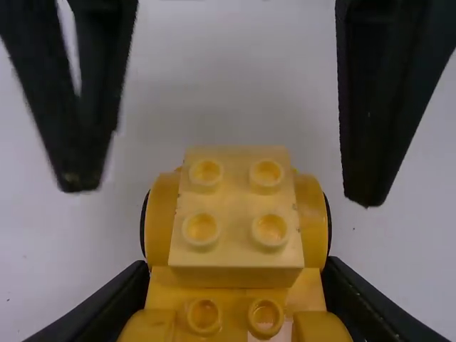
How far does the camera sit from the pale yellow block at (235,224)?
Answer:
6.8 centimeters.
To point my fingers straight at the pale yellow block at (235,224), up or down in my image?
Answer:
Up.
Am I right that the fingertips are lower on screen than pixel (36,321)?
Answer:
No.
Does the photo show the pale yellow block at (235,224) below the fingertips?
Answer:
No.
